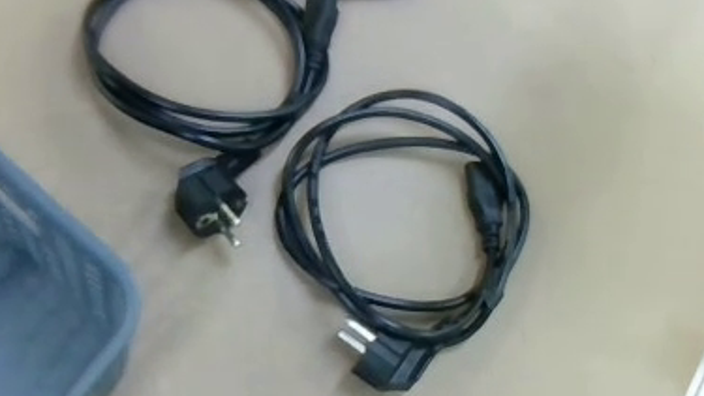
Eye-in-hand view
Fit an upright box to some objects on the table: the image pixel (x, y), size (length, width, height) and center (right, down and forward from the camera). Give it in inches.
black power cable: [395, 340]; [6.8, 6.4, 1.2]; [1.6, 0.3, 16.3] in

